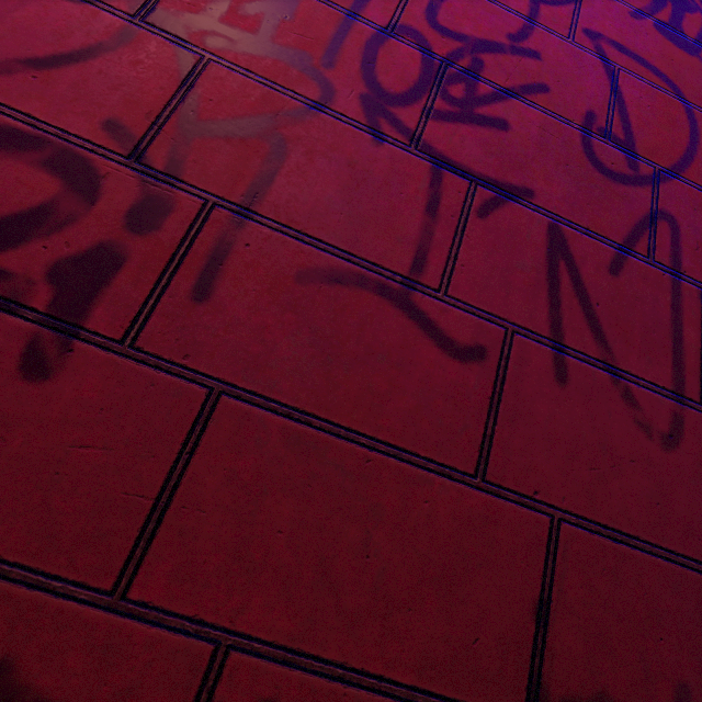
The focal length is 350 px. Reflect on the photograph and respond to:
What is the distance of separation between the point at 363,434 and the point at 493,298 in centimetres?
62

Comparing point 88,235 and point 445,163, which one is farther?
point 445,163

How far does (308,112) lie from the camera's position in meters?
1.20

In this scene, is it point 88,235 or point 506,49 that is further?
point 506,49

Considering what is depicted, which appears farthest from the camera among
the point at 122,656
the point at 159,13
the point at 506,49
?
the point at 506,49

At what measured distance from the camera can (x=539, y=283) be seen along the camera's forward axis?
1.20 metres

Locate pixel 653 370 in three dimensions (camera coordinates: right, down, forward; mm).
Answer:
(1034, 66, 1201)

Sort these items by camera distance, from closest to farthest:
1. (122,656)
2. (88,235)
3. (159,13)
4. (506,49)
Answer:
(122,656), (88,235), (159,13), (506,49)

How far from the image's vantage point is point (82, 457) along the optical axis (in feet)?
2.63

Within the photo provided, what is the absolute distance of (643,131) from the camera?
1.54 metres

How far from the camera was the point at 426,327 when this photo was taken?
107 centimetres

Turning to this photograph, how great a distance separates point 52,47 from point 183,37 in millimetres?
385

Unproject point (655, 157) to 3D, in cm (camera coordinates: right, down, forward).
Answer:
(131, -83, 151)

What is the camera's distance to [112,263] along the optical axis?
93cm

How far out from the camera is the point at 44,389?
82cm

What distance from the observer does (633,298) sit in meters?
1.27

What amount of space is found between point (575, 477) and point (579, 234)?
0.87m

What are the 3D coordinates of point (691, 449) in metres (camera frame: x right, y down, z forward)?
(1.11, 0.32, 1.15)

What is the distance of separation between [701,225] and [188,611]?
7.27 feet

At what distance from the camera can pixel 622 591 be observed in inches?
38.4

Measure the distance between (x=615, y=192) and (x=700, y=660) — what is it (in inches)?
61.0

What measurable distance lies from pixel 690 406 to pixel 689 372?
0.12 m

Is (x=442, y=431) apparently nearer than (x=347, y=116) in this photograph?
Yes
